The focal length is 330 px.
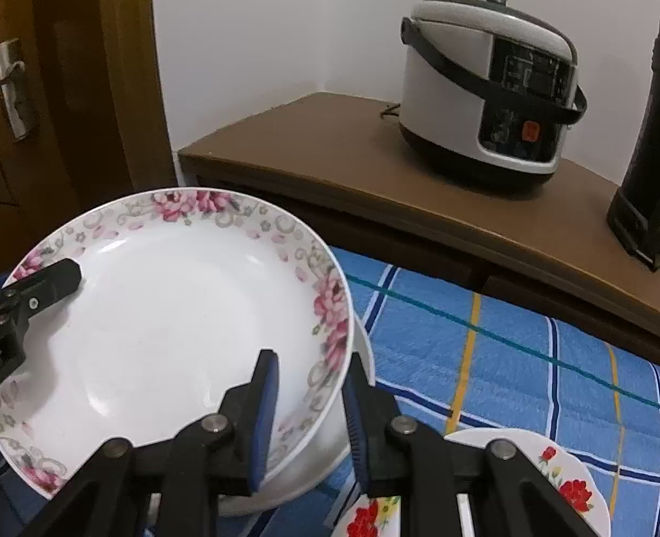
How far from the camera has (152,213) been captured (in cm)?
17.4

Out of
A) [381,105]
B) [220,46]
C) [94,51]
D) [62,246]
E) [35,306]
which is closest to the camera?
[35,306]

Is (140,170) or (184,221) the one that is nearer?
(184,221)

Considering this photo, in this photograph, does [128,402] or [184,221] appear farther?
[184,221]

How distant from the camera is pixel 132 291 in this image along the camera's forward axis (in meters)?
0.152

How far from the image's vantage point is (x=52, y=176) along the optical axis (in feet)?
1.172

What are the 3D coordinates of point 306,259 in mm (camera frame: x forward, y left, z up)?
(159, 11, 4)

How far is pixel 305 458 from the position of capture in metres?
0.163

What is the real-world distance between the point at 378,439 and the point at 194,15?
43.9 cm

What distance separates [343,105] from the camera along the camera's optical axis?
21.78 inches

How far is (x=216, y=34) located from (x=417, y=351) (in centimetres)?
42.9

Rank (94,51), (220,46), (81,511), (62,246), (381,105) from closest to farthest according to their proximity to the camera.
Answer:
1. (81,511)
2. (62,246)
3. (94,51)
4. (220,46)
5. (381,105)

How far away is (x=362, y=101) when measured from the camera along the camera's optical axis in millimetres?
590

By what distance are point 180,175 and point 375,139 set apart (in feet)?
0.852

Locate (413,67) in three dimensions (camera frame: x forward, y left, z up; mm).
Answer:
(306, -95, 219)

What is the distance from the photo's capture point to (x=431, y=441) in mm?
69

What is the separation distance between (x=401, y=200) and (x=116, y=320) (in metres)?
0.249

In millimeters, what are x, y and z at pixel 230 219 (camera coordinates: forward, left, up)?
(178, 55, 28)

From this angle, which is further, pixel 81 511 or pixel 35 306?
pixel 35 306

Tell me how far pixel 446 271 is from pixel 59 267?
311mm

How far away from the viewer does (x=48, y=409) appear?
0.318ft

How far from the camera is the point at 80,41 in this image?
21.3cm

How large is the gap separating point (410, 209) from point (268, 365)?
226 millimetres
